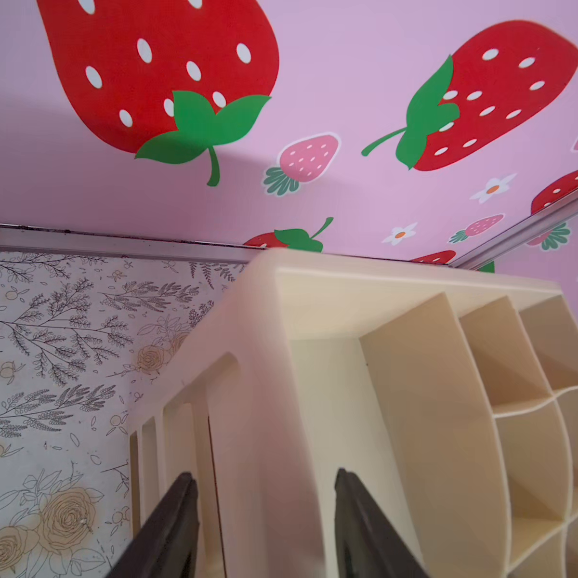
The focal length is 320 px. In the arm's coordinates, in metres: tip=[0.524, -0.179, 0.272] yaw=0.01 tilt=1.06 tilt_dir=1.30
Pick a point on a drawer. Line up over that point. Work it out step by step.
Drawer: pixel (321, 299)
Spot straight below the gripper: (271, 483)
Offset right in the image: about 0.014 m
Offset up in the image: about 0.055 m
Image right, in the arm's axes = (cos(yaw), sin(yaw)) = (cos(0.01), sin(0.01)) = (1.000, 0.010)
Image up, in the arm's axes = (-sin(yaw), cos(yaw)) = (-0.010, 1.000)
Move = offset right * image right + offset up * image up = 0.014 * (1.000, 0.010) + 0.055 * (-0.010, 1.000) = (0.013, 0.055) m
Target = tip + move = (0.524, -0.179) + (0.013, 0.055) = (0.537, -0.124) m
Length of the move = sqrt(0.013^2 + 0.055^2) = 0.057 m
Lined up before the move (within 0.02 m)? 0.057 >= 0.02, so no
